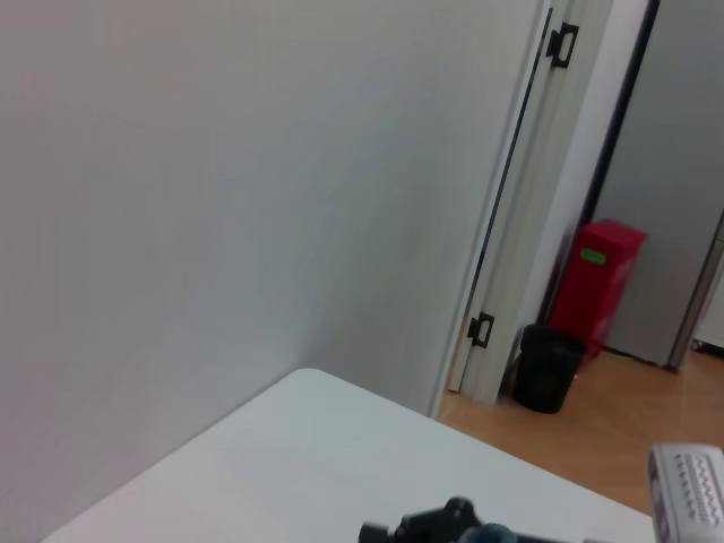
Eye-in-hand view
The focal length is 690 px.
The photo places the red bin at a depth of 2.67 meters.
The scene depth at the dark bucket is 2.35 meters.
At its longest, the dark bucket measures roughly 0.29 meters.
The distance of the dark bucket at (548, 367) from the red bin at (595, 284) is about 0.50 meters.
